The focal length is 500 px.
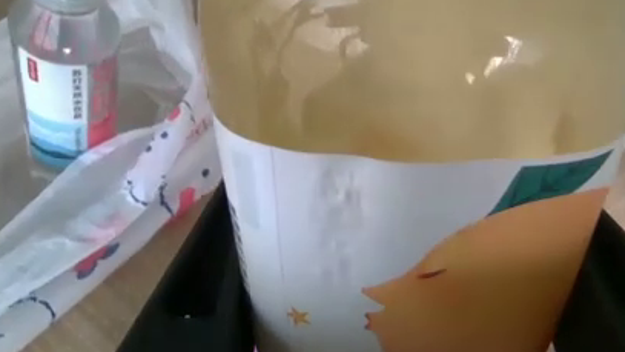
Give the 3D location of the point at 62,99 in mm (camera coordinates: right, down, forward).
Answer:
(-148, -46, 307)

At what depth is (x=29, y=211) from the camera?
310 millimetres

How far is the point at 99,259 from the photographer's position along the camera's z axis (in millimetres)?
337

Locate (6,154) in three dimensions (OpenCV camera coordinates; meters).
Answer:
(-0.231, -0.016, 0.393)

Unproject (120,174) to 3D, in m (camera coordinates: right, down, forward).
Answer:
(-0.127, -0.001, 0.341)

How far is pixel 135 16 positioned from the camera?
1.290 ft

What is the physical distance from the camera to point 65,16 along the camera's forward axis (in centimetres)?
27.9

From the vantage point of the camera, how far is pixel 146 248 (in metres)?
0.367

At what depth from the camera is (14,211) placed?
37.5cm

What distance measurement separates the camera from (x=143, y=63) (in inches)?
16.31

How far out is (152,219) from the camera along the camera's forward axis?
1.186 ft

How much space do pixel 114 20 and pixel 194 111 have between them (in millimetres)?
75

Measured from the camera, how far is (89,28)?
0.290 meters

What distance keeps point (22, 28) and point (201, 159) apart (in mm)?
142
